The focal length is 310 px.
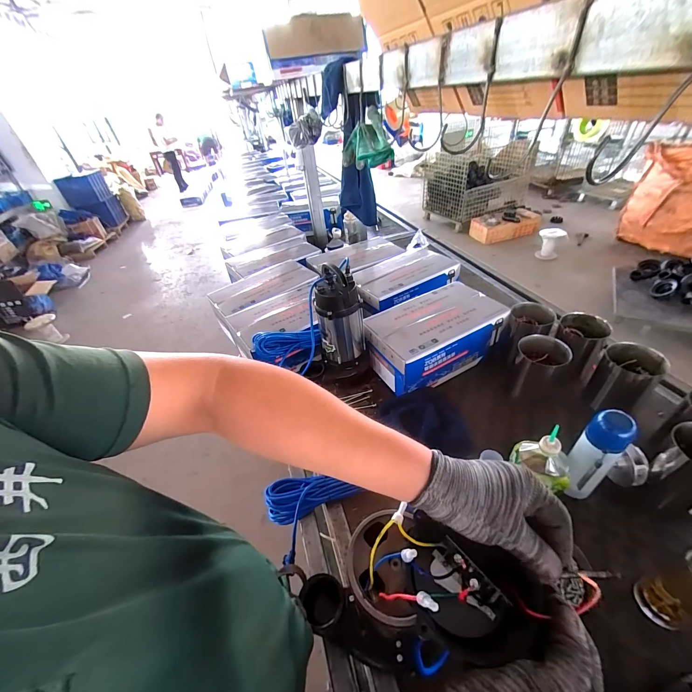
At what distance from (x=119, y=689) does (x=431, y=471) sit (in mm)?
256

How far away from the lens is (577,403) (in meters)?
0.84

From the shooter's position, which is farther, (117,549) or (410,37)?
(410,37)

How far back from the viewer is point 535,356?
2.808ft

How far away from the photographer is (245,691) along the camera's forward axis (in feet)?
0.83

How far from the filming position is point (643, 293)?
6.955ft

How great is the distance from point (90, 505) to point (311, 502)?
542 mm

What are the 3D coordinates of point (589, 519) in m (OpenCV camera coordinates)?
(0.513, 0.365, 0.648)

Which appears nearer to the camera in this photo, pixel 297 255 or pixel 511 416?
pixel 511 416

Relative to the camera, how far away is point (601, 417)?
565 millimetres

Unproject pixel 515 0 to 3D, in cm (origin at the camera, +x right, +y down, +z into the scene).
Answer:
(18.8, -38.6, 34.3)

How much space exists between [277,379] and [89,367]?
6.45 inches

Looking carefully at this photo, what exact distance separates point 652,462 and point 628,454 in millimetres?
40

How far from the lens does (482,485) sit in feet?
0.92

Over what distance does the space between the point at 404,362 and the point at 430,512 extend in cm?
53.1

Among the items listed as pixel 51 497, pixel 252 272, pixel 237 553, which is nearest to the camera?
pixel 51 497

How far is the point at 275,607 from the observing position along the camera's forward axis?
346mm

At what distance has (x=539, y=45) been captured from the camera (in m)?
0.31

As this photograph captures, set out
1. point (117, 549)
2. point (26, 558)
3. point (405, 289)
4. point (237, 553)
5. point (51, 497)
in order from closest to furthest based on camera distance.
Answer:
point (26, 558) → point (51, 497) → point (117, 549) → point (237, 553) → point (405, 289)

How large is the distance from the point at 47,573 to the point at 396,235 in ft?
6.25

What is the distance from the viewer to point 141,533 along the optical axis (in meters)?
0.24

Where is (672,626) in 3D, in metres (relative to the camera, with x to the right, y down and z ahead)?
(0.534, 0.460, 0.504)

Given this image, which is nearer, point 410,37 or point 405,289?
point 410,37
